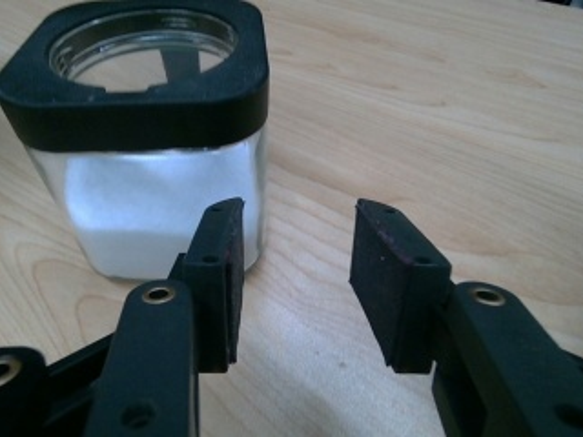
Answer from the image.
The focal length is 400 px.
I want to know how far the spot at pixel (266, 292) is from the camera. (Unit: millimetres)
Approximately 153mm.
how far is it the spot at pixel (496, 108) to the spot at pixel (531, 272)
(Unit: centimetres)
That's roughly 12.8cm.
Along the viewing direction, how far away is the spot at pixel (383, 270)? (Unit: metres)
0.086m, roughly.
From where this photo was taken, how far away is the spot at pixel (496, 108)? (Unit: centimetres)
25.2cm or so.
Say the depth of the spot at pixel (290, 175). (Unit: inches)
Maybe 7.9in.
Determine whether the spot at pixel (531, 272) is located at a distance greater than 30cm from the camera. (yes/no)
no
